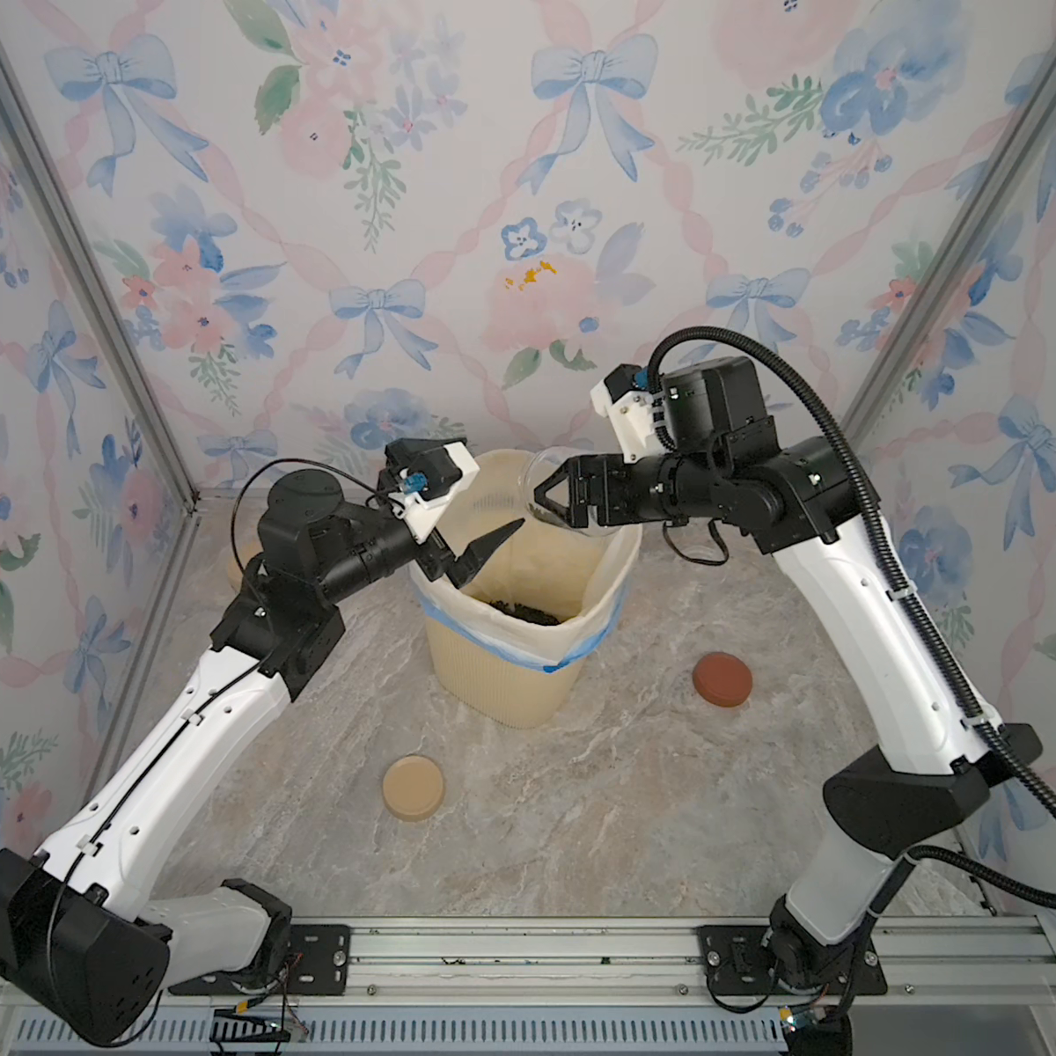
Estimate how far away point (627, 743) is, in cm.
93.6
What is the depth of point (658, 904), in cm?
80.0
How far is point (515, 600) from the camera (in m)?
1.054
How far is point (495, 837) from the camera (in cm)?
85.0
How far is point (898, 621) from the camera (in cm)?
44.5
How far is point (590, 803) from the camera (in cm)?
87.6
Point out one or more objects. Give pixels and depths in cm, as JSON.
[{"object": "tan jar lid", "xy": [414, 788], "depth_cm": 86.7}, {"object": "red jar lid", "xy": [725, 680], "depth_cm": 97.6}, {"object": "aluminium mounting rail", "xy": [697, 983], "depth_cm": 76.0}, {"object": "cream ribbed trash bin", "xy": [512, 698], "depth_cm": 96.8}]
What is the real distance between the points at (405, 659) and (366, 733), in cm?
13.2
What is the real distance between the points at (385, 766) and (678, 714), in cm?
43.0
